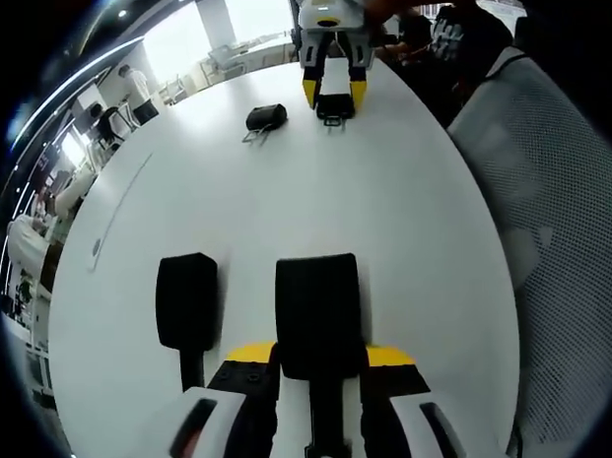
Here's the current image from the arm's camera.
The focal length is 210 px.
Query: Distance of pixel x=389, y=122 from the lens in metres? Answer in JSON.
Result: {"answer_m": 0.244}
Query: Estimate the camera's range to pixel x=218, y=327. In metres, please. Answer in JSON.
Result: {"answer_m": 0.143}
Query: Please identify which of pixel x=233, y=163 and pixel x=408, y=161 is nearest the camera. Answer in JSON.
Result: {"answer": "pixel x=408, y=161"}
Query: Please compute the straight-line distance between pixel x=253, y=207 and pixel x=233, y=163. In metres, please. Answer in JSON.
Result: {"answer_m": 0.090}
Query: Which sits in front relative to the camera, pixel x=273, y=360 or pixel x=195, y=161? Answer in JSON.
Result: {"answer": "pixel x=273, y=360"}
Query: Give me the range from the camera to pixel x=253, y=207. In metres, please. Answer in JSON.
Result: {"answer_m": 0.200}
